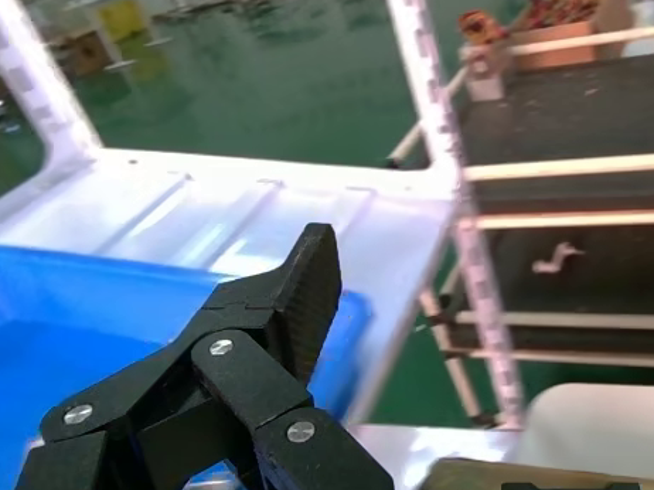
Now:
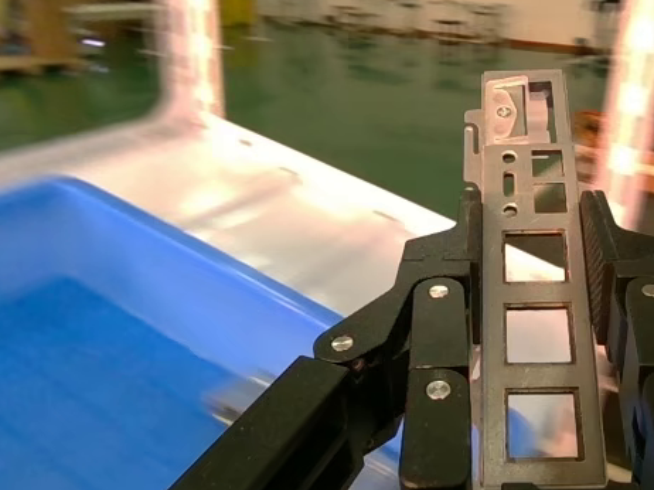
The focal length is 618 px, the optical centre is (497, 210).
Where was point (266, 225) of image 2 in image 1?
[168, 224]
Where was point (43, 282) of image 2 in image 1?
[0, 329]
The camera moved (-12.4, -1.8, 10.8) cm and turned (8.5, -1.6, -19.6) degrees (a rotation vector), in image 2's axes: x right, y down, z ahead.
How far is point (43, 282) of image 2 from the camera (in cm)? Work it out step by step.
In image 1: (0, 329)
Lens distortion: small
Without the rotation = (0, 329) rotated by (-8.5, 1.6, 19.6) degrees = (-8, 248)
Shift in x = -8 - 43 = -51 px
Pixels from centre = -8 - 497 = -505 px
Depth = (focal length · move right - pixels from centre · move ahead) / shift = (618 · (-12.4) - (-505) · 10.8) / (-51) = (-7663.2 - (-5454)) / (-51) = -2209.2 / (-51) = 43.3 cm
